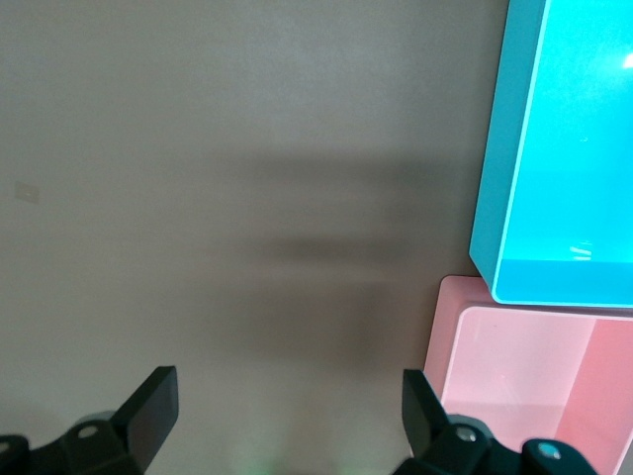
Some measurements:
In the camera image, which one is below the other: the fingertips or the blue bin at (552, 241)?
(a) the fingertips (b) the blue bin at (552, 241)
(a)
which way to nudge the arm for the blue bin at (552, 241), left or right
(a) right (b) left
(a)
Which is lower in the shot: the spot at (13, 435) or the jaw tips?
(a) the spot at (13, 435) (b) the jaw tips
(a)
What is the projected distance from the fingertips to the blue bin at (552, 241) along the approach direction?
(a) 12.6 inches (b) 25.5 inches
(a)
